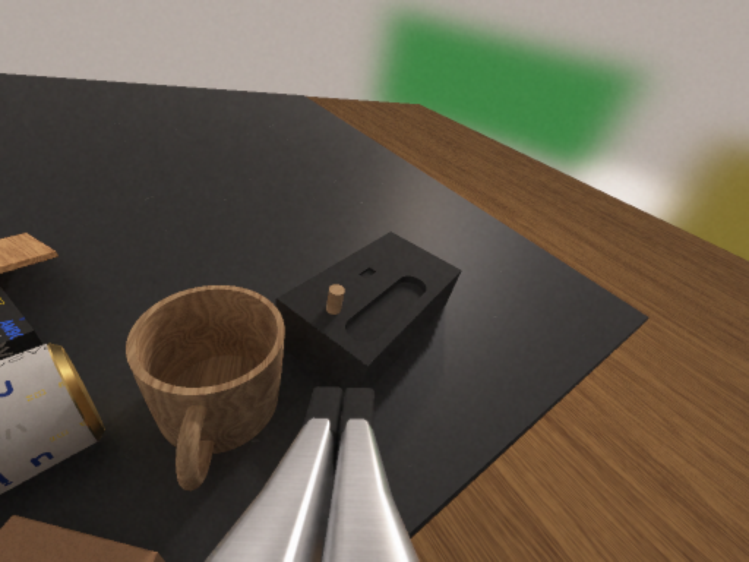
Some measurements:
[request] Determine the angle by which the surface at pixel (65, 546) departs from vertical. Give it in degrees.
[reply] 90
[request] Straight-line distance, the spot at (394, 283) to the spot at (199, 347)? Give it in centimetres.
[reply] 17
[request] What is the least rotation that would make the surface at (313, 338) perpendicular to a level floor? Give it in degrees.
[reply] 0
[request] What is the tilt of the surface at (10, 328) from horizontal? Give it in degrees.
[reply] 0
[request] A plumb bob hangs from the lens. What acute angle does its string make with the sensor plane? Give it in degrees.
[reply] 38
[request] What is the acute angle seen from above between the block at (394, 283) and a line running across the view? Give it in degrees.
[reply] 54
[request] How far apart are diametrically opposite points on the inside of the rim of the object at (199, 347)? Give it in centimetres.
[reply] 8
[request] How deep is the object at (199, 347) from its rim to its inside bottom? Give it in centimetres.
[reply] 7
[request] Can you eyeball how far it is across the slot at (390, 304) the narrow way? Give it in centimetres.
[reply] 3
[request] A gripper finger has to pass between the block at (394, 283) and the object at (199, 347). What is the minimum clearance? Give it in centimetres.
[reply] 2
